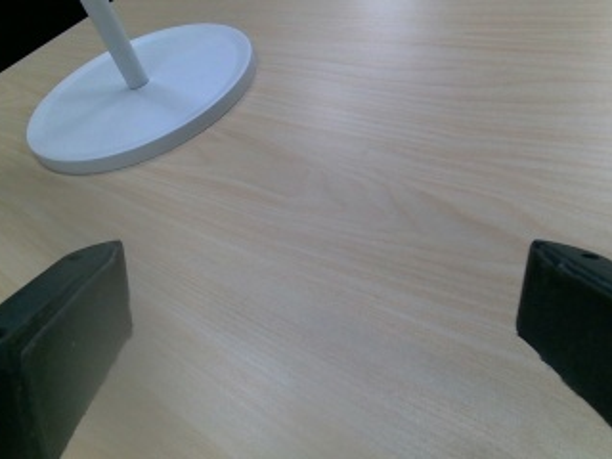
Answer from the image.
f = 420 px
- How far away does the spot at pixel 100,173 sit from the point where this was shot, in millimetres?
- roughly 295 millimetres
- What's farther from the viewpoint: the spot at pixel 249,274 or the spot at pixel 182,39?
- the spot at pixel 182,39
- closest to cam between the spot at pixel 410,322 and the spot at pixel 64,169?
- the spot at pixel 410,322
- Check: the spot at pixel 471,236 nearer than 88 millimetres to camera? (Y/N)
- N
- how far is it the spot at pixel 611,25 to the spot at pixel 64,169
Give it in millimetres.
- roughly 388 millimetres
